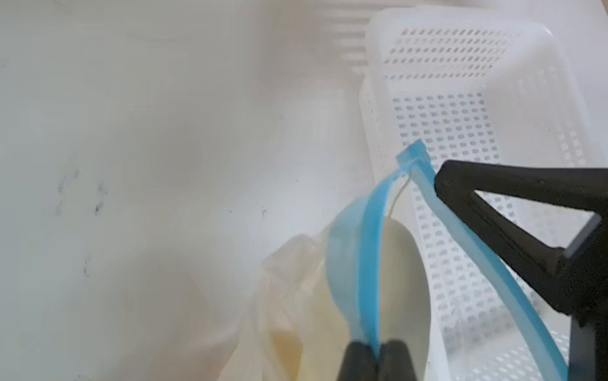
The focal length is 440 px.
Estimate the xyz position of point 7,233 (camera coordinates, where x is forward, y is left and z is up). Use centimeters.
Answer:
(35.9, 20.3, -2.3)

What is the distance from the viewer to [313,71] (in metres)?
0.455

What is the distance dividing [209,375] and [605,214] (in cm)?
32.1

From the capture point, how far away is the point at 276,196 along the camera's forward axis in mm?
422

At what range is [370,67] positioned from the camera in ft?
1.184

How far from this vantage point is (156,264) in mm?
384

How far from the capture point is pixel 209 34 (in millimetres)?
427

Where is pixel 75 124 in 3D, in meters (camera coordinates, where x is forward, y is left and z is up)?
(0.382, 0.176, 0.053)

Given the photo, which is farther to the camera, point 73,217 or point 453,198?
point 73,217

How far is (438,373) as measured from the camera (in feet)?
1.089

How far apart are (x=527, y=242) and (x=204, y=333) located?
11.12 inches

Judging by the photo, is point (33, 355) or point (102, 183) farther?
point (102, 183)

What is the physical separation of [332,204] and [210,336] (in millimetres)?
145

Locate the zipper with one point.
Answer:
(368, 255)

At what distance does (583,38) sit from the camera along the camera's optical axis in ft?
2.026

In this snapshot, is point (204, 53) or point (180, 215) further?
point (204, 53)

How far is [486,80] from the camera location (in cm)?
51.2

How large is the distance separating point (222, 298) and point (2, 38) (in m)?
0.258
